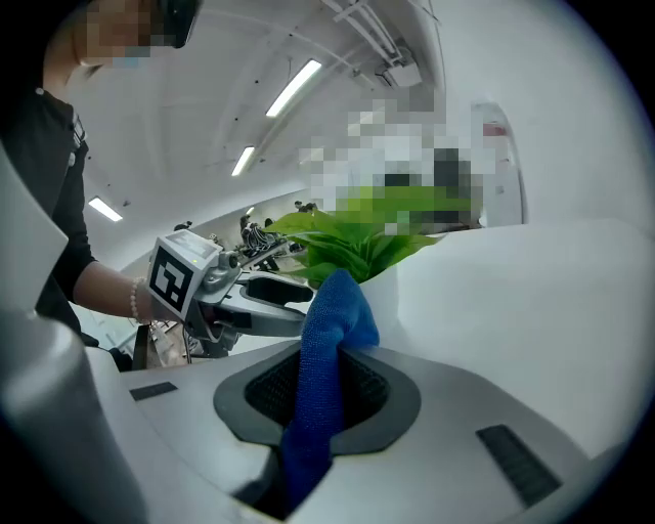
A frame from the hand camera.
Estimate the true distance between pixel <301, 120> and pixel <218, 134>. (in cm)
About 208 cm.
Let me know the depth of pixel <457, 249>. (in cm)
About 28 cm.
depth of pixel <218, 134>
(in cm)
About 253 cm.
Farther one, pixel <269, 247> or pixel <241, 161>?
Pixel <241, 161>.
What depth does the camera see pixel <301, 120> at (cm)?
About 317 cm.
